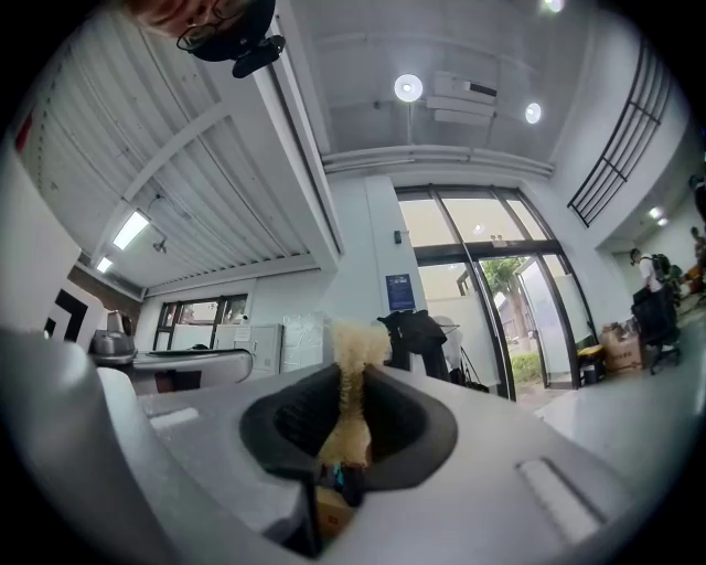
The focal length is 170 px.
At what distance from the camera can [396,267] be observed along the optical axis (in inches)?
85.16

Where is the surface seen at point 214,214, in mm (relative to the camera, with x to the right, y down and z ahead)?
(-1719, -827, 1585)

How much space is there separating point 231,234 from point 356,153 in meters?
2.955

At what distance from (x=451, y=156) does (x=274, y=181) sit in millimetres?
4114

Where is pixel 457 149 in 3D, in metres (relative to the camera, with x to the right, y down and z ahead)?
(2.345, -3.042, 2.825)

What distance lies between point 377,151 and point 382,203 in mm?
1385

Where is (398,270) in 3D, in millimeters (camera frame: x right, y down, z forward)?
(578, -147, 2134)

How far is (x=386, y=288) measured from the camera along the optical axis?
2.040 m

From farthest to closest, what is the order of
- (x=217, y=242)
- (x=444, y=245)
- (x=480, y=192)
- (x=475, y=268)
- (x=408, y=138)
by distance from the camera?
(x=480, y=192) → (x=408, y=138) → (x=444, y=245) → (x=475, y=268) → (x=217, y=242)

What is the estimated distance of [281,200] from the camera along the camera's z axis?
1261 millimetres

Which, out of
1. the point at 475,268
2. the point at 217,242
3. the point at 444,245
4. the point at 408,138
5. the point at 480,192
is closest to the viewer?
the point at 217,242

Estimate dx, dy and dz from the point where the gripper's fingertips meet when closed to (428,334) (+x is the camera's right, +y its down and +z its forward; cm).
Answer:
(61.7, 38.5, 116.4)

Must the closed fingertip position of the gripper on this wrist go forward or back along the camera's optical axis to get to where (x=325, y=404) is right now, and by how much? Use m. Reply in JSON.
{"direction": "back", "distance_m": 0.023}

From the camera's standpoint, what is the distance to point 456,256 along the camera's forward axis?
2.480 meters

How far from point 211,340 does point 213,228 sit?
1974 mm

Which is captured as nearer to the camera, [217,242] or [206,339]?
[217,242]

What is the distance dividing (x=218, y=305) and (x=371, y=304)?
2.856 meters

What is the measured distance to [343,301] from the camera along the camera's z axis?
204.8 cm

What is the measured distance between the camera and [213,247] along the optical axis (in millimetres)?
2066

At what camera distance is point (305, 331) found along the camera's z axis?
5.093ft

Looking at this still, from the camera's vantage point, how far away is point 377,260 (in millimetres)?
2258

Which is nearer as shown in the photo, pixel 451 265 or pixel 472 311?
pixel 472 311

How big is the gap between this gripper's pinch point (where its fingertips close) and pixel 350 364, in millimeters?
10

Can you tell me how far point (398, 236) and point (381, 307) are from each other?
1.096m

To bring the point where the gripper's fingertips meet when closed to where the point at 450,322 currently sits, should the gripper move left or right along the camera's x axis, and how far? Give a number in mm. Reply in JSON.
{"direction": "right", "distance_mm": 941}

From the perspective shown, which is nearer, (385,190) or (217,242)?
(217,242)

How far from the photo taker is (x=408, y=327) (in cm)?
136.2
